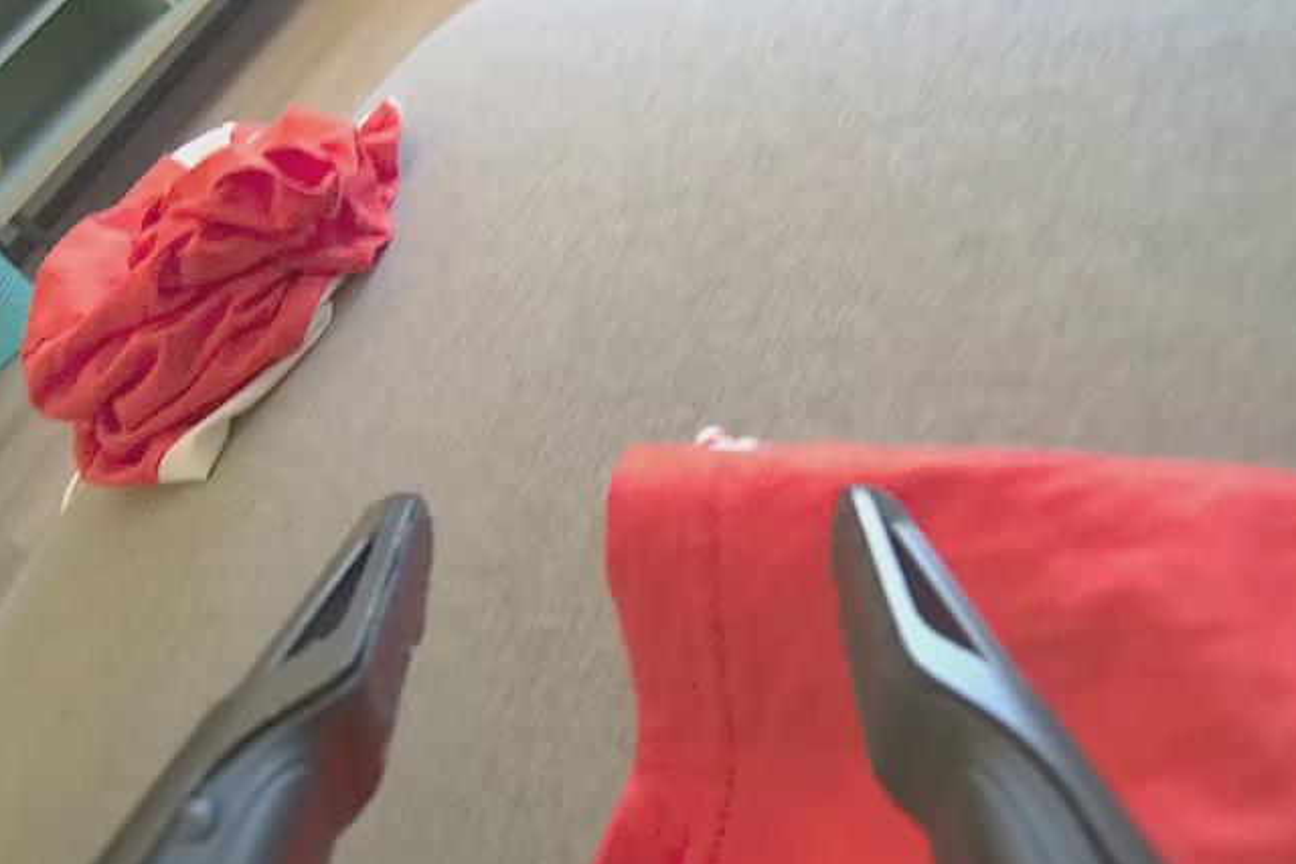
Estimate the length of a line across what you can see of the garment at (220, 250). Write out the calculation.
Real size: about 15.4 cm
Edges: (75, 429), (328, 118)
Size in the image = sqrt((328 - 75)^2 + (429 - 118)^2) = 401 px
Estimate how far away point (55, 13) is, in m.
1.946
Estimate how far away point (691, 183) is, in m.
0.293
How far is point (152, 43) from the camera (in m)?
1.914
